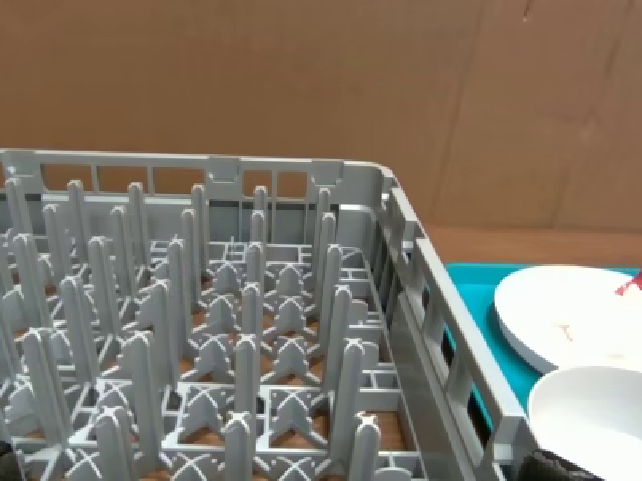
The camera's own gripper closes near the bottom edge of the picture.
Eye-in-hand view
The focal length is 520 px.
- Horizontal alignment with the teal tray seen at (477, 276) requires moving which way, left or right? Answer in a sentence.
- With respect to the fingers, the teal tray seen at (477, 276) is located on the right.
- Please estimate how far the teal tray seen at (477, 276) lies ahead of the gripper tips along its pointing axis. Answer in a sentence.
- The axial distance from the jaws to the teal tray seen at (477, 276) is 36.7 cm.
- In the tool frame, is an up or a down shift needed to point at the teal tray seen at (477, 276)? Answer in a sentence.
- To aim directly at the teal tray seen at (477, 276), the end effector must shift, in its own frame, down.
